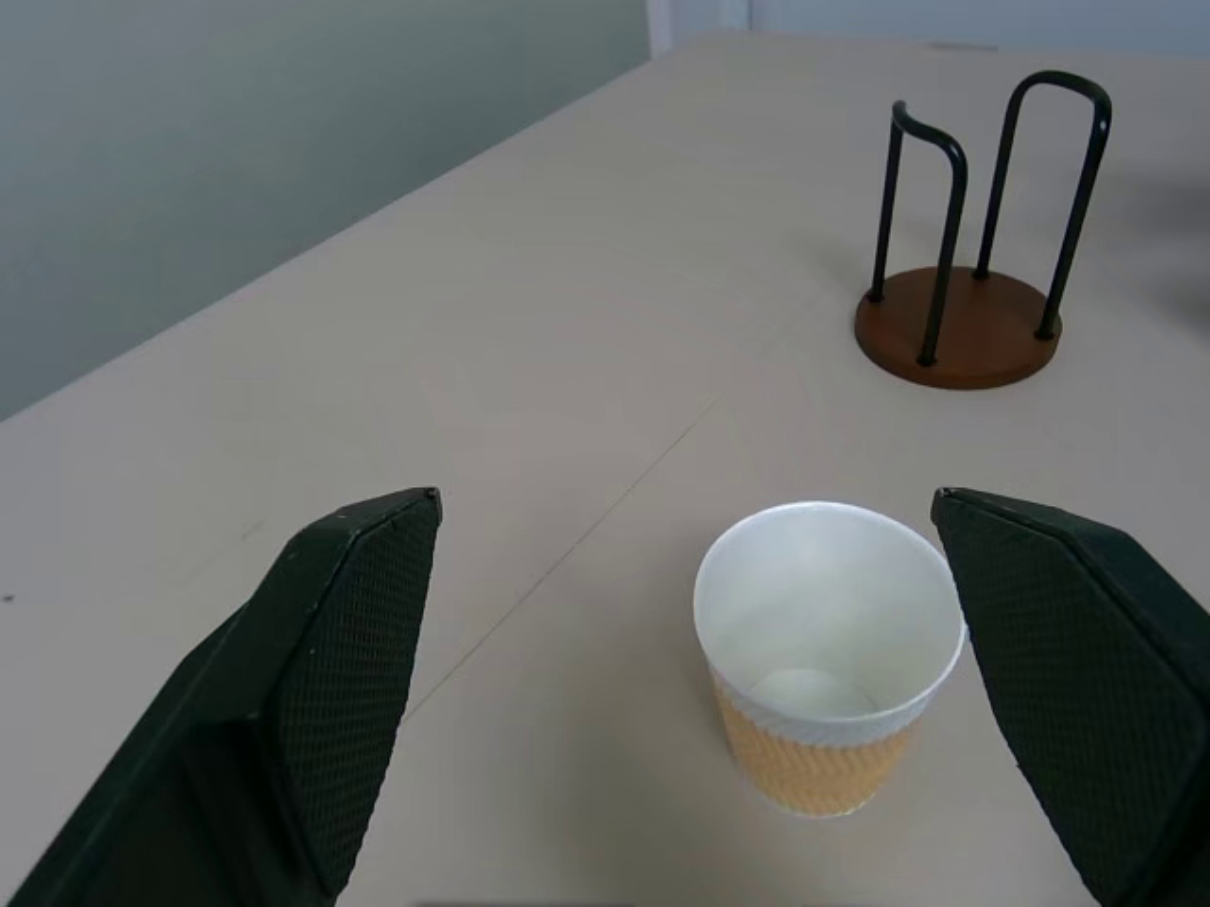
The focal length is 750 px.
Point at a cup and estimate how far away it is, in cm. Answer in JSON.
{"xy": [829, 624], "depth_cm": 24.4}
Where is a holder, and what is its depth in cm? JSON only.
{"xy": [1002, 331], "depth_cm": 38.9}
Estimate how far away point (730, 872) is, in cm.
23.5
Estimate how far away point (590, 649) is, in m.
0.302
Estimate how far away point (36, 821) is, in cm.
28.7
